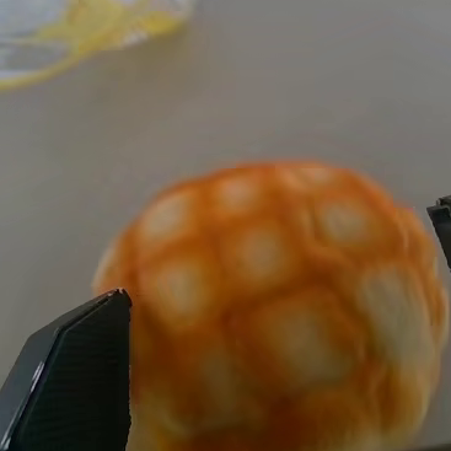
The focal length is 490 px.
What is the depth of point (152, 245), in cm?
10.6
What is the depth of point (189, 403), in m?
0.09
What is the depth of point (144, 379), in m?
0.10
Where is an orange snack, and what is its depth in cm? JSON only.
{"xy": [280, 282], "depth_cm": 9.2}
